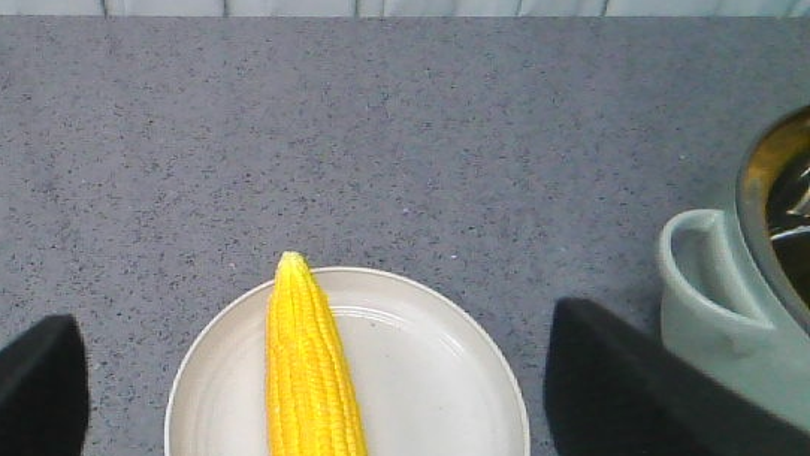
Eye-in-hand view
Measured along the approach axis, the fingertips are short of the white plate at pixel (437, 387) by 25.6 centimeters.
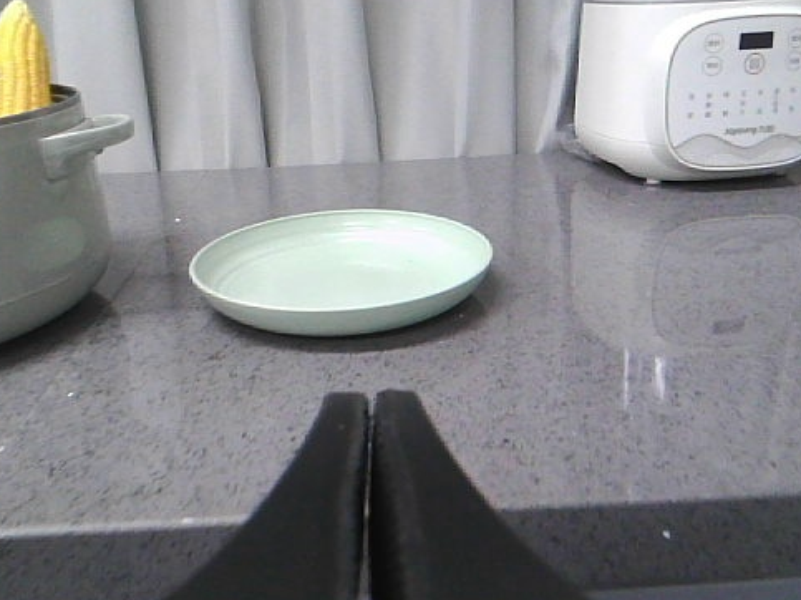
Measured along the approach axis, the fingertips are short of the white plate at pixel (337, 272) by 42.0 centimeters.
